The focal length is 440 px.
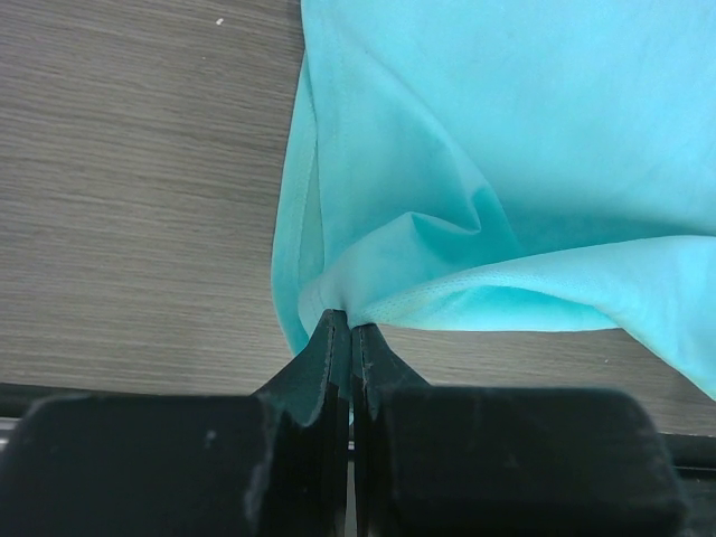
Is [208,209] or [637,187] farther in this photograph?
[637,187]

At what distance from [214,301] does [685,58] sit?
0.30 m

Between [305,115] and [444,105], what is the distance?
0.246 feet

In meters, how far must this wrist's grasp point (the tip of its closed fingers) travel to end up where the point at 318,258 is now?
0.11

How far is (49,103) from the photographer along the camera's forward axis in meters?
0.21

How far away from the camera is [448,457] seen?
31 millimetres

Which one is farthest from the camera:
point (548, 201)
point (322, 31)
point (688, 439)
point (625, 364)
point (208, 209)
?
point (688, 439)

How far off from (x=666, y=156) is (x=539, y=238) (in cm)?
9.1

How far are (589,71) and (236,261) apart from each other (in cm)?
22.5

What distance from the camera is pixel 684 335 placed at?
0.900 feet

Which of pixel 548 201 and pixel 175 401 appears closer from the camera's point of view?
pixel 175 401

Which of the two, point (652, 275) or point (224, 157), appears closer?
point (224, 157)

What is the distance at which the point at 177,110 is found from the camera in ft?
0.73

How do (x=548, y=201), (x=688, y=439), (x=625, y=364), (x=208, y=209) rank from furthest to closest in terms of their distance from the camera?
(x=688, y=439)
(x=625, y=364)
(x=548, y=201)
(x=208, y=209)

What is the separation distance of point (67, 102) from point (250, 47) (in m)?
0.09

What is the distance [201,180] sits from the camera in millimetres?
235

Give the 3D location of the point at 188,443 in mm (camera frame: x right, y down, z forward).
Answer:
(-12, 12, 32)

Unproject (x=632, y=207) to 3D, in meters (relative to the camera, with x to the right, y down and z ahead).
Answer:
(0.170, -0.040, 0.271)

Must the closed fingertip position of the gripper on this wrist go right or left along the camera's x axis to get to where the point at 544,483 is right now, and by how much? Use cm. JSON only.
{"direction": "right", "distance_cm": 1.6}

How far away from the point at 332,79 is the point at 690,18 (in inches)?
7.96

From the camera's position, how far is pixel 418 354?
28.9 cm

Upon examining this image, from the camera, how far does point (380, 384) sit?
0.08 m

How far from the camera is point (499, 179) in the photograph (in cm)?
25.4

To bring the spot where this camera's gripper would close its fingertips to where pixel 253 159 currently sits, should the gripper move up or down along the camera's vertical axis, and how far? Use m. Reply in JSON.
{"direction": "up", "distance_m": 0.078}

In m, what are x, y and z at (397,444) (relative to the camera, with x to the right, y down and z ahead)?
(0.003, 0.013, 0.033)

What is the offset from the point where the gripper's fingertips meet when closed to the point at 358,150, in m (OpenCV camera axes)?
(0.003, -0.083, 0.086)

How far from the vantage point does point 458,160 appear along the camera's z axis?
24.3cm
